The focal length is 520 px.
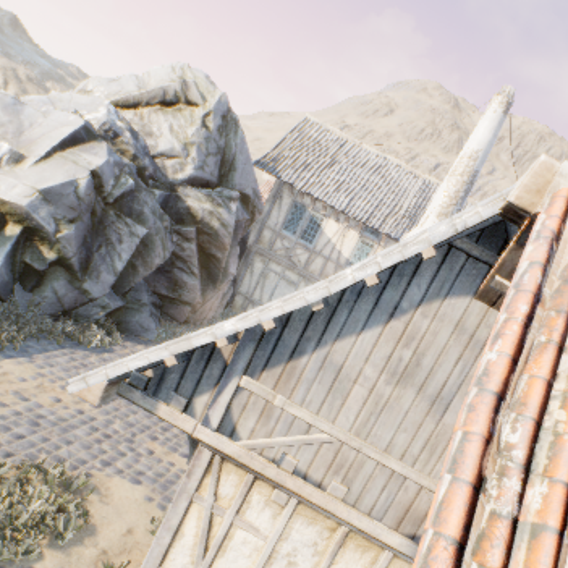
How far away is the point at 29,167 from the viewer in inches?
544

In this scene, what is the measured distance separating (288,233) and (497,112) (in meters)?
8.87

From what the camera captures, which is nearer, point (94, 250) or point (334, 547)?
point (334, 547)

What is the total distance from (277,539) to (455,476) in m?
3.24

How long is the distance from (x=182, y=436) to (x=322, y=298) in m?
7.75

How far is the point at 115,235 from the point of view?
1461 centimetres

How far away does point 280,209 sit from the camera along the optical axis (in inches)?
855

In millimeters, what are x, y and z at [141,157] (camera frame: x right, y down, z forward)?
(-3871, -3390, 16086)

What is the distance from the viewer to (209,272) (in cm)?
1770

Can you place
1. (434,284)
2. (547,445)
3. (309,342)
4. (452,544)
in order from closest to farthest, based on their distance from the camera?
(452,544) < (547,445) < (434,284) < (309,342)

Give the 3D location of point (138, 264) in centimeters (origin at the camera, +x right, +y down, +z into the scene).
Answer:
(-390, -39, 1524)

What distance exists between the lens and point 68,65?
296 feet

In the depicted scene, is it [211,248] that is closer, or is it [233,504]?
[233,504]

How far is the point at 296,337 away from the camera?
4.25 meters

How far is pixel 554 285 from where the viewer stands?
8.22ft

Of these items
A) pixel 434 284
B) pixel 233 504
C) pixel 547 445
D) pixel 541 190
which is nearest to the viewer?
pixel 547 445

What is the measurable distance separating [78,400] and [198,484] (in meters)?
6.50

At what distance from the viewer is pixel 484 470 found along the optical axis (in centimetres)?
182

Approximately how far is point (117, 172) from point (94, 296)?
11.2 feet

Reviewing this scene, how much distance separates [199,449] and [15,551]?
10.7ft

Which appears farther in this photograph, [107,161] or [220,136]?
[220,136]

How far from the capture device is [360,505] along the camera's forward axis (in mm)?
4119

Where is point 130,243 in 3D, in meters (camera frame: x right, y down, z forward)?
(-3.95, -0.93, 14.72)
